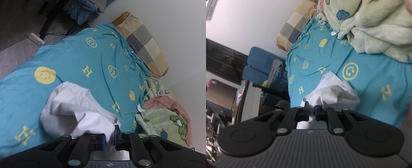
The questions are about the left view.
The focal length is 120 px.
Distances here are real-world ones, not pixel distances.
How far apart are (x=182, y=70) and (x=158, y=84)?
0.664 metres

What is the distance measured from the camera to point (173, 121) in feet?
1.909

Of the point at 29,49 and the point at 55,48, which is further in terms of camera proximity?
the point at 29,49

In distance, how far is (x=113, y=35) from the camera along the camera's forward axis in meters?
0.907

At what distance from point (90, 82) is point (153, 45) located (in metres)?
0.914

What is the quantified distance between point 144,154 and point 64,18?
59.89 inches

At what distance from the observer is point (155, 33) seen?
121.5cm

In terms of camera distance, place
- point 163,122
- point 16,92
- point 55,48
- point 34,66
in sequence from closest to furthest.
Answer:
1. point 16,92
2. point 34,66
3. point 55,48
4. point 163,122

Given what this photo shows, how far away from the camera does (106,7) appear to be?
1233 millimetres

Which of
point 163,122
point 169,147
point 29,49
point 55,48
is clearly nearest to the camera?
point 169,147

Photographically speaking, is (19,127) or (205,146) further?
(205,146)

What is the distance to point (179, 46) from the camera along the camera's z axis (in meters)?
1.178

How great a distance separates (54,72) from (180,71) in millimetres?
1501

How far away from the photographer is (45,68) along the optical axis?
1.239ft

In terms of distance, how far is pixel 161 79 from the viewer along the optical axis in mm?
1485

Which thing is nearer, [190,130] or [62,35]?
[190,130]

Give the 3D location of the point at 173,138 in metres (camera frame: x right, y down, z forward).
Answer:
(0.368, 0.275, 0.501)

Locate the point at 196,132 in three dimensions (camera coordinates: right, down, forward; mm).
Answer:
(815, 397, 745)

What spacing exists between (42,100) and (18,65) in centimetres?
57.9

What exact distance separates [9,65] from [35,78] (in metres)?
0.531

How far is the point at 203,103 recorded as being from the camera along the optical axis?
0.898 m

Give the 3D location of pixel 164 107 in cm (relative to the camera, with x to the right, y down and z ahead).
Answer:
(42.7, 15.5, 75.0)

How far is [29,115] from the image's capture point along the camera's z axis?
0.277 meters
